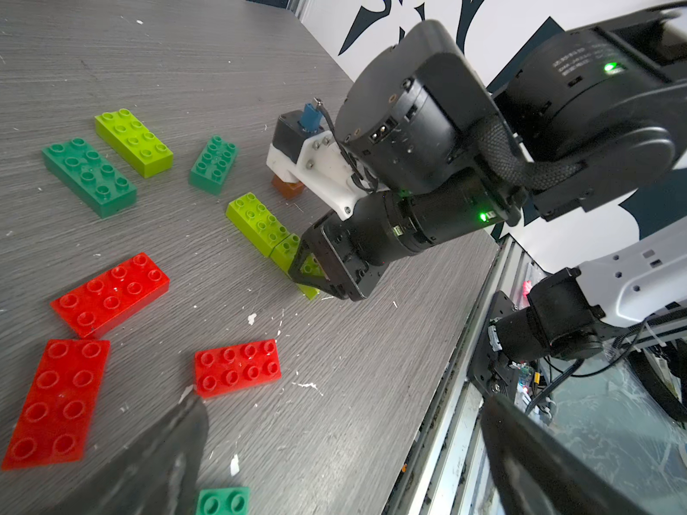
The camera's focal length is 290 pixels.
[request] If the gripper visits the lime brick seen at 119,128 and then comes home, is the outward part of the trip rightward as seen from the wrist camera?
[reply] No
[request] If one sentence says the dark green oblong plastic brick seen at 214,163 is not left of centre and another says the dark green oblong plastic brick seen at 214,163 is not right of centre, which sentence is wrong, the second or the first?
[reply] The first
[request] To separate the dark green oblong plastic brick seen at 214,163 from the gripper, is it good advice to move the dark green oblong plastic brick seen at 214,163 toward the camera image's left?
[reply] Yes
[request] Would the lime brick seen at 119,128 be left of centre in a horizontally flipped copy of this image?
[reply] No
